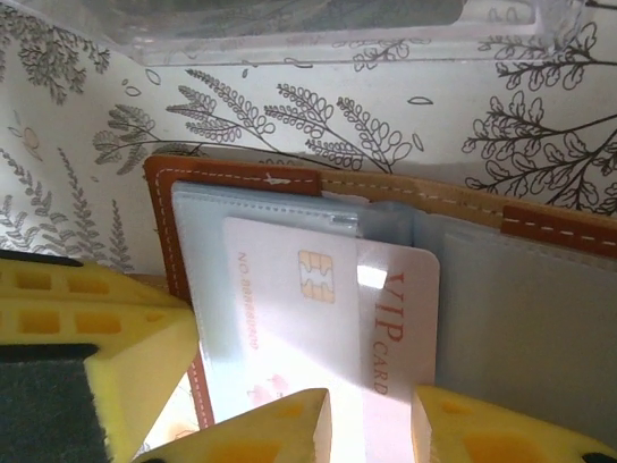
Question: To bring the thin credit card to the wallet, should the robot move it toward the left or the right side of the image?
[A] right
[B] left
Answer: [A] right

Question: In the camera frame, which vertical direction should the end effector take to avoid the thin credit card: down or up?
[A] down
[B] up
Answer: [A] down

